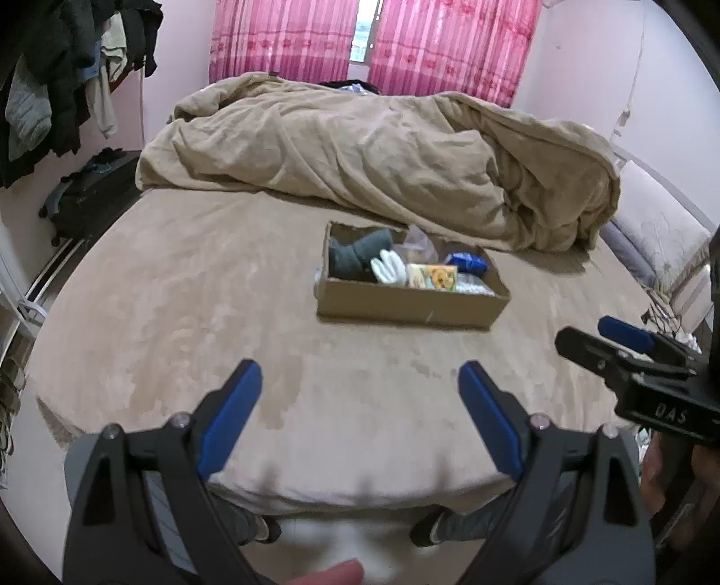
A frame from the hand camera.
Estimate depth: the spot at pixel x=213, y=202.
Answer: 48.9 cm
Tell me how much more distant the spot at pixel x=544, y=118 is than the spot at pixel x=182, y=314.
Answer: 149.8 cm
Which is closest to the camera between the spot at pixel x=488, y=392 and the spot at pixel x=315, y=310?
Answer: the spot at pixel x=488, y=392
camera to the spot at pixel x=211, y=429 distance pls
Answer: 7.0 cm
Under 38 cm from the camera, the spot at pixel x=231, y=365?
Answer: yes
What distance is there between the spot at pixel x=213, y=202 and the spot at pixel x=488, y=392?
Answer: 57.0 cm
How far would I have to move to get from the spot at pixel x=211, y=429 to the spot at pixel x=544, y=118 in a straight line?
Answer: 304.5 cm
